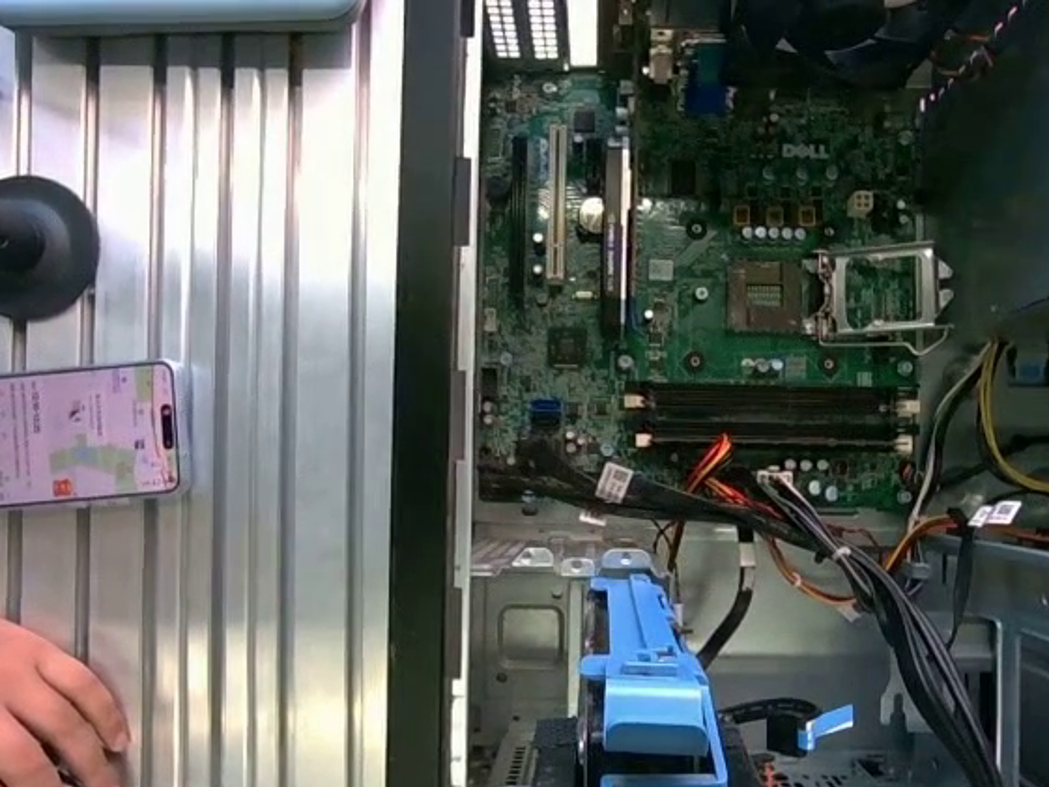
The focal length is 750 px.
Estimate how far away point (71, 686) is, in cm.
40.3
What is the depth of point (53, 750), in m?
0.392
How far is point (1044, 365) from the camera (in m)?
0.425
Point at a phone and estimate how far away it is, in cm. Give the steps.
Location: (85, 436)
Edge pixels: (83, 368), (93, 500)
Size in the image = sqrt((93 - 83)^2 + (500 - 368)^2) = 132 px
True size ≈ 7.6 cm
Depth = focal length * true size / size in the image = 750 * 7.6 / 132 = 43.2 cm
